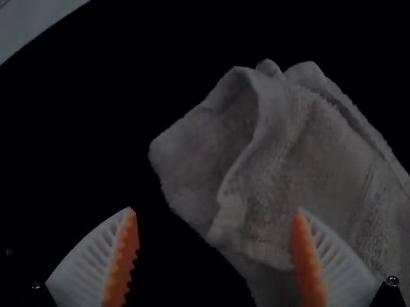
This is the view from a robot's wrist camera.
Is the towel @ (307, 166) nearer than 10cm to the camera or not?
nope
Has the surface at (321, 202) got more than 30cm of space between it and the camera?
nope
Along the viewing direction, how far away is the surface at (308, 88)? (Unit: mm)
~175mm
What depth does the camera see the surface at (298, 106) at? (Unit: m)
~0.168m
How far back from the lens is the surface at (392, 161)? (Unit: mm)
~174mm
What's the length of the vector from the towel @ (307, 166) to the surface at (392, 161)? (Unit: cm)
~5.6cm
